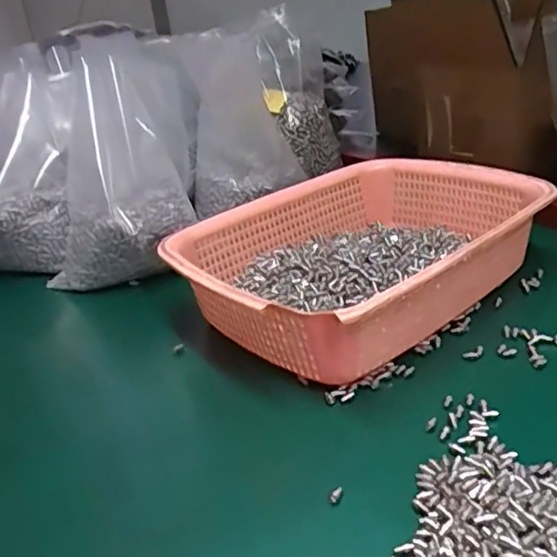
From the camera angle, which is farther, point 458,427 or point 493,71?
point 493,71

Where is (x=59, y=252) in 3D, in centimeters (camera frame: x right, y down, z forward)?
(-23.0, -2.7, 63.8)

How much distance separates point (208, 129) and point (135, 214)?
0.154 meters

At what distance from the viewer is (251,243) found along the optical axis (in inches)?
21.69

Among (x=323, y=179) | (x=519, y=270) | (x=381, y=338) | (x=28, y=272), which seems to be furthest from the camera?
(x=28, y=272)

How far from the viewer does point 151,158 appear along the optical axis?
0.642 metres

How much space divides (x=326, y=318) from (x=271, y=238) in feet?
0.689

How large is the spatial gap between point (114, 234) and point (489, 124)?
0.422 metres

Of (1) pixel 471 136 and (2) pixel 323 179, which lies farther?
(1) pixel 471 136

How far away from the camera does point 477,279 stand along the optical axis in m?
0.460

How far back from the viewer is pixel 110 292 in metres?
0.606

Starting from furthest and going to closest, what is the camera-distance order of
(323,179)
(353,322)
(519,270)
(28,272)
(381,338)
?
(28,272) → (323,179) → (519,270) → (381,338) → (353,322)

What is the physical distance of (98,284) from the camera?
0.595 m

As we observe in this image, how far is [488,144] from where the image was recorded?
0.689 m

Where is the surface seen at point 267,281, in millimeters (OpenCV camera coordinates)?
(-9, 3, 509)

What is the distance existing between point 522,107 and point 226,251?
0.360 m

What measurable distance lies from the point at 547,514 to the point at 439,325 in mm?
178

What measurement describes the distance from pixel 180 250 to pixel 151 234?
0.251 ft

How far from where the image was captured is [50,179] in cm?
65.0

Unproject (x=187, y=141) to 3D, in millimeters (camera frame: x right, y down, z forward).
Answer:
(-100, -151, 664)

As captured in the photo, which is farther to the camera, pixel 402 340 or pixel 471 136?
pixel 471 136

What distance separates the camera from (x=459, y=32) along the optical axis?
2.049 feet

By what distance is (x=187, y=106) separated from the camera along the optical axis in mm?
648
